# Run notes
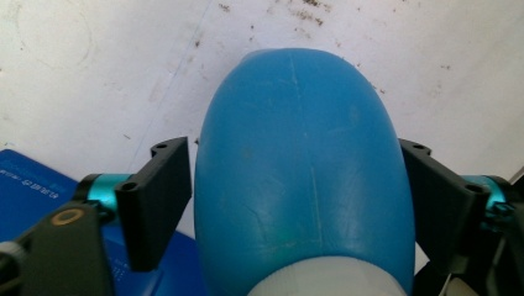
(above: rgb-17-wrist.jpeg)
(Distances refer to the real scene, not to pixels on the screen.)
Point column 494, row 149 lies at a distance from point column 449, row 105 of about 0.063 m.
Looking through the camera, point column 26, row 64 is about 0.196 m away.
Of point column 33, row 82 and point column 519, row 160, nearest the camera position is point column 33, row 82.
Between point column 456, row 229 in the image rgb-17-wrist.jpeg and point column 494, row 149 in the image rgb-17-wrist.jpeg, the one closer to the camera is point column 456, row 229 in the image rgb-17-wrist.jpeg.
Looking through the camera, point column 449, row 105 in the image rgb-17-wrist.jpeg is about 0.216 m away.
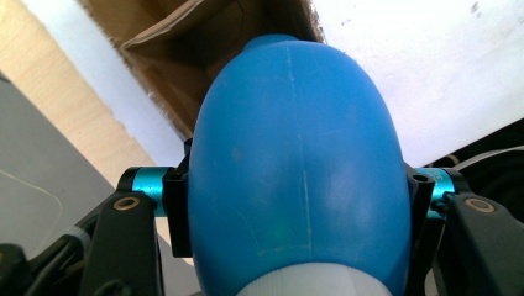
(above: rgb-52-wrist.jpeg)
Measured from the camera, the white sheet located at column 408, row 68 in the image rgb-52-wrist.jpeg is 0.314 m away.
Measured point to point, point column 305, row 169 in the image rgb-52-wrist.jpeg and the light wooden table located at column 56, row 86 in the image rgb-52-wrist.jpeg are 0.350 m apart.
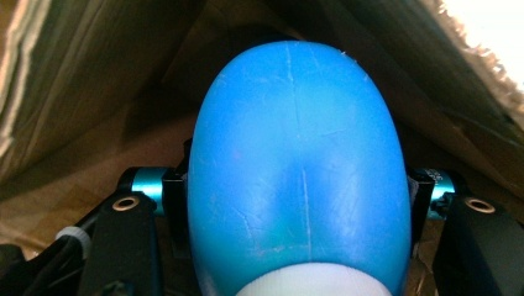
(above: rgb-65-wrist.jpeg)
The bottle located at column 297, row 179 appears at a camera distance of 0.065 m.
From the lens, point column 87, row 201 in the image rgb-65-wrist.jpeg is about 0.076 m away.
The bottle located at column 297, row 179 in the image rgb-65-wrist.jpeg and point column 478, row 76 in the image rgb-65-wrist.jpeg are 0.043 m apart.
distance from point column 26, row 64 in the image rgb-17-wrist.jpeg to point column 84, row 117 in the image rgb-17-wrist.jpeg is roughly 0.052 m
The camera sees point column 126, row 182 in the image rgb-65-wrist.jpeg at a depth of 0.079 m.
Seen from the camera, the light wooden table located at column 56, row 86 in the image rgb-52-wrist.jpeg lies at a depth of 0.303 m.
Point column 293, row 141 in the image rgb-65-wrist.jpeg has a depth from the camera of 0.067 m.
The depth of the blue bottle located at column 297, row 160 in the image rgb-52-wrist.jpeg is 0.067 m.
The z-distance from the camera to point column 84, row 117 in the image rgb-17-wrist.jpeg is 0.210 m.
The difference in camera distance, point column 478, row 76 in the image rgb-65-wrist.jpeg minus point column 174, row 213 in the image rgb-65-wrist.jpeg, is -0.030 m.
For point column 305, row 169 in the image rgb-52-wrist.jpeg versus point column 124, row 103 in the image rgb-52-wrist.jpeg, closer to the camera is point column 305, row 169 in the image rgb-52-wrist.jpeg.
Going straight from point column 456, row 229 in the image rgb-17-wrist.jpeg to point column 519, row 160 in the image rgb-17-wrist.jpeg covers 0.239 m.
